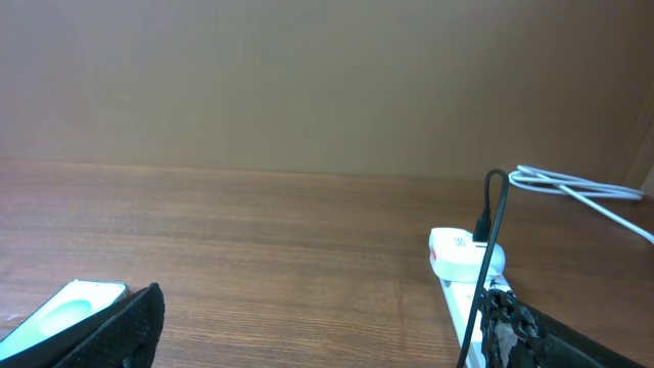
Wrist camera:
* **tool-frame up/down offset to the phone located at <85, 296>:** down by 17.1 centimeters
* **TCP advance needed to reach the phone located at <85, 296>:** 18.0 centimeters
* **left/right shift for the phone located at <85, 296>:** left by 24.2 centimeters
